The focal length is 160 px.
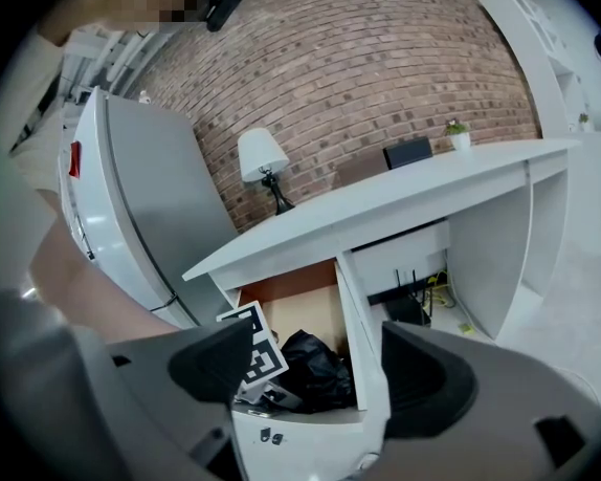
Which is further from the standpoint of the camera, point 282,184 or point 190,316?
point 282,184

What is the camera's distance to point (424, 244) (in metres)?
0.643

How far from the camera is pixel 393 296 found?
0.811 meters

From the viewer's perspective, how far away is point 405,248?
676 millimetres

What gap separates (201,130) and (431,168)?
3.632 ft

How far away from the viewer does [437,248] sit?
63.2cm

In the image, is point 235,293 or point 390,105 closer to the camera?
point 235,293

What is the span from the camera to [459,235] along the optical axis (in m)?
0.503

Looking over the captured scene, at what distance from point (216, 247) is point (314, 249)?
548mm

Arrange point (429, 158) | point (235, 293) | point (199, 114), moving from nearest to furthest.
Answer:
point (235, 293) → point (429, 158) → point (199, 114)

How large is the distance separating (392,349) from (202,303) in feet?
2.011

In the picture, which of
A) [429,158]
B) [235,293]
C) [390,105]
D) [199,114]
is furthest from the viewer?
[199,114]

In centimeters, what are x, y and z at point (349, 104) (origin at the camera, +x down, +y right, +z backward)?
(-63.7, 21.3, -58.1)

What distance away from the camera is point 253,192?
2.700 ft

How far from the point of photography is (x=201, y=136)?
0.758 metres

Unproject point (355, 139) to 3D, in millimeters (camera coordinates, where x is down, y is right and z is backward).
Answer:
(-473, 249, -639)

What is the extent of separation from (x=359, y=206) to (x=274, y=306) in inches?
15.07

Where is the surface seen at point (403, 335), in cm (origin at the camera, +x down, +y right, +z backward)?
(4.4, 4.6, -5.7)

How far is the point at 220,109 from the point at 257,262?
92.1 cm

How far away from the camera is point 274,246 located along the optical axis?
300 millimetres

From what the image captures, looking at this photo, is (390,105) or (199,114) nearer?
(390,105)

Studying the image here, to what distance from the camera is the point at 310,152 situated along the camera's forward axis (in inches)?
27.54

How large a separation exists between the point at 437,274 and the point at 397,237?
39.9 cm
